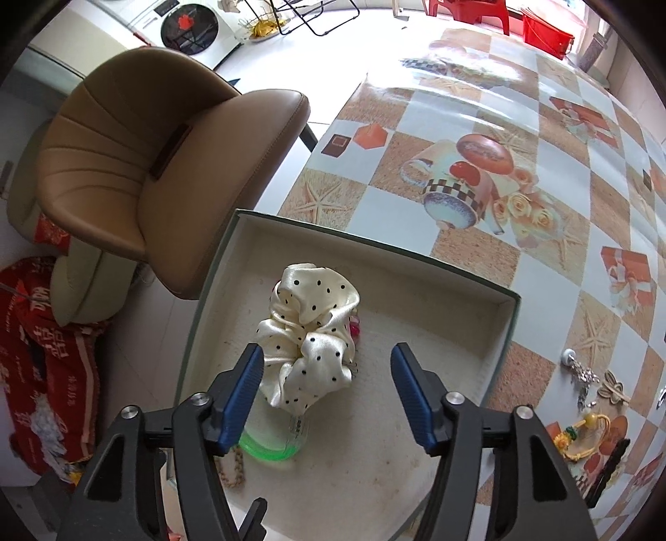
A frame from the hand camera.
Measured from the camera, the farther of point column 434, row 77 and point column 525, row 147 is point column 434, row 77.
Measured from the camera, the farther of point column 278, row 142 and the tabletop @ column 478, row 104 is point column 278, row 142.
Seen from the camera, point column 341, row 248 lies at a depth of 17.6 cm.
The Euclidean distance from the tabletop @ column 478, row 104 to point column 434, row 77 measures 5.9 cm.
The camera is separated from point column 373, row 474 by 15.3 cm.
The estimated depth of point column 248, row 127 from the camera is 43.0 cm.
